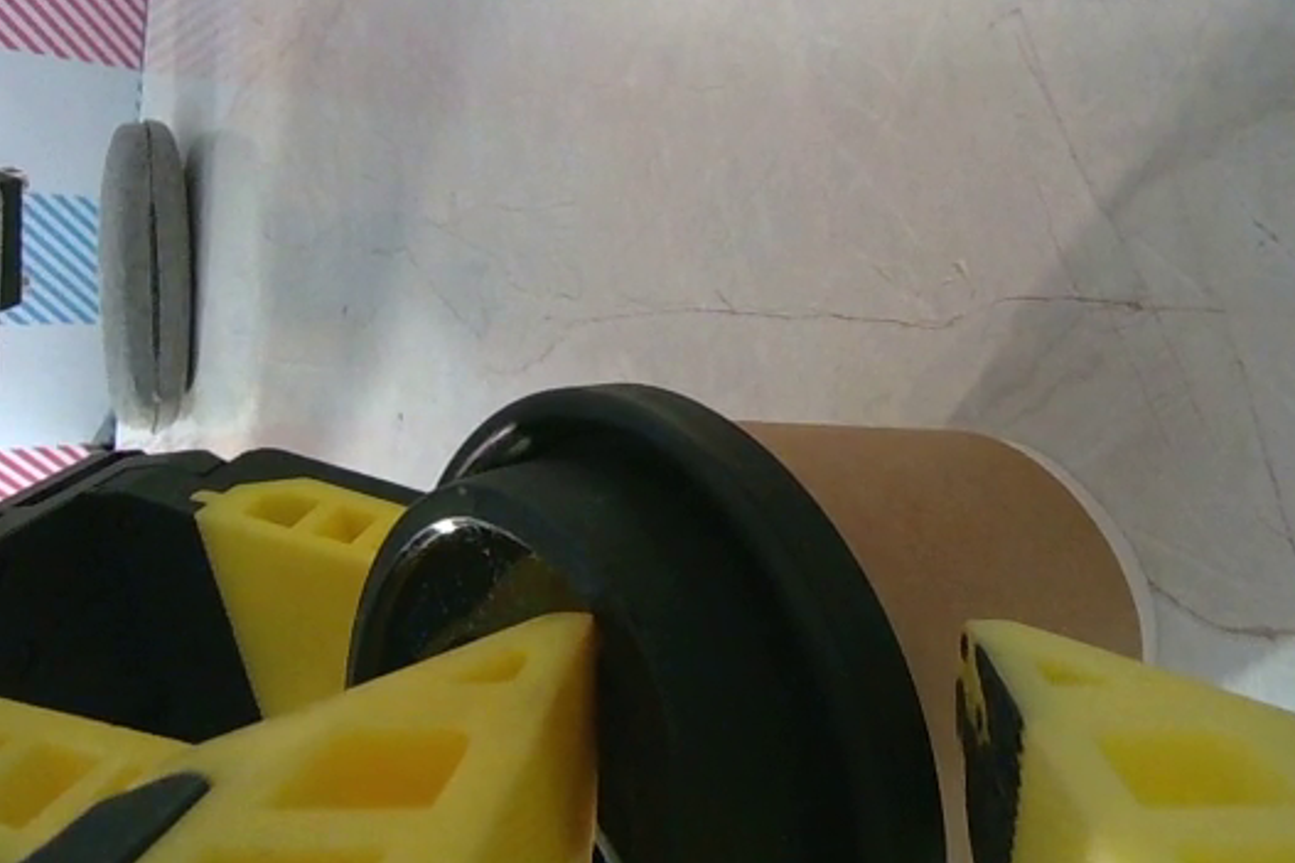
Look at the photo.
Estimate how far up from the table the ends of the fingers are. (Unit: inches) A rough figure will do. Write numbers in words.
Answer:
Four inches.
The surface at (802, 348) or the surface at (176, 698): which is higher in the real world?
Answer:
The surface at (176, 698).
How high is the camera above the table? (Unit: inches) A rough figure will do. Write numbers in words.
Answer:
Six inches.
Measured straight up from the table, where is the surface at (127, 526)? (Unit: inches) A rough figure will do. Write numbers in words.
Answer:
Five inches.
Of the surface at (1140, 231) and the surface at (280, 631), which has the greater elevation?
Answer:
The surface at (280, 631).
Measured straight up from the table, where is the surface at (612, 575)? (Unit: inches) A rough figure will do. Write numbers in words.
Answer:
Four inches.
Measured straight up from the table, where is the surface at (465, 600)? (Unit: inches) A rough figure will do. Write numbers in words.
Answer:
Four inches.
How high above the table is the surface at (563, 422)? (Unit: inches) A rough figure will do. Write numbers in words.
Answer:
Four inches.
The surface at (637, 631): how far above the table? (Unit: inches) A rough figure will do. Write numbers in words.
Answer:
Four inches.
